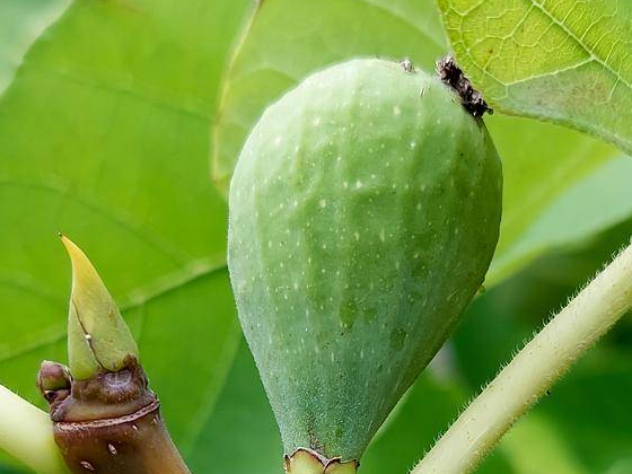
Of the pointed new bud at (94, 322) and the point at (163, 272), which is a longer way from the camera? the point at (163, 272)
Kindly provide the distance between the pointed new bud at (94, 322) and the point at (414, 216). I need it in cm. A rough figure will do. about 3 centimetres
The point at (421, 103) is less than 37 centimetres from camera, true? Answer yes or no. yes
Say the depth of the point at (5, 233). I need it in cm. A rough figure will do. about 25 centimetres
